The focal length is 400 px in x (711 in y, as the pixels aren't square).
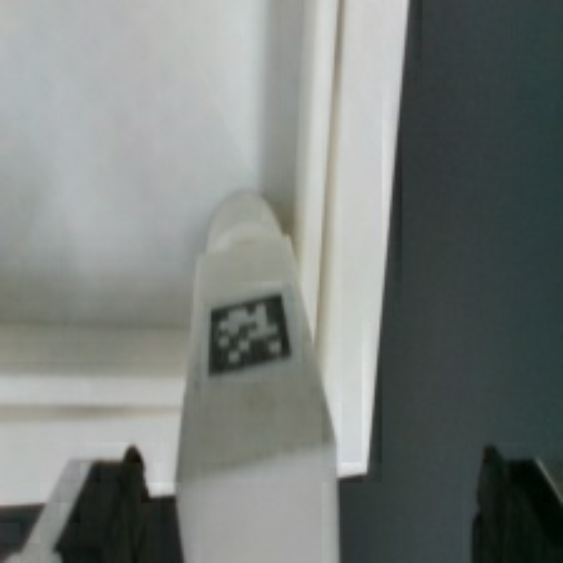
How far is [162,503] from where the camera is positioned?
18.9cm

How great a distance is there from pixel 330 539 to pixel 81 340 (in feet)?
0.395

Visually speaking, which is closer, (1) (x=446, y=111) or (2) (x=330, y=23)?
(2) (x=330, y=23)

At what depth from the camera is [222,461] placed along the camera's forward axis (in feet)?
0.247

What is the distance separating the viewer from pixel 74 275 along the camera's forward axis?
0.161 m

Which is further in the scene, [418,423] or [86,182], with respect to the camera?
[418,423]

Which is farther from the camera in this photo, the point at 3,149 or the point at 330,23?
the point at 3,149

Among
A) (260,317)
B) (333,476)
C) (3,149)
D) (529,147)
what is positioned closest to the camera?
(333,476)

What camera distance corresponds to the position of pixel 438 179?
0.570ft

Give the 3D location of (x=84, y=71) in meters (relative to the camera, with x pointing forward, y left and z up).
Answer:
(0.146, 0.074, 0.042)

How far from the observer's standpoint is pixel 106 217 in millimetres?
158

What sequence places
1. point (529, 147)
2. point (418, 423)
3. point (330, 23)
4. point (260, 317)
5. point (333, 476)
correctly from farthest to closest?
point (418, 423) → point (529, 147) → point (330, 23) → point (260, 317) → point (333, 476)

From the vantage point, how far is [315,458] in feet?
0.245

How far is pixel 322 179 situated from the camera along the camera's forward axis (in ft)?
0.449

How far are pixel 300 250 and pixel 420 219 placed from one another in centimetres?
6.2

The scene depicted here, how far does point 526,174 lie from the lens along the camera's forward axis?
179mm

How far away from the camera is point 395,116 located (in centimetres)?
13.5

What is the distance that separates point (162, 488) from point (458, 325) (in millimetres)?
139

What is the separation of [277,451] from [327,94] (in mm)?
78

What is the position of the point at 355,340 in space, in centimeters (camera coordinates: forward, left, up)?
(15.2, -2.7, -1.4)

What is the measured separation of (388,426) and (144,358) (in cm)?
11.5

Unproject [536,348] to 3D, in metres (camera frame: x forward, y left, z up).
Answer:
(0.198, -0.125, -0.020)

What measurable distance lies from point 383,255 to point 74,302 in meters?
0.124
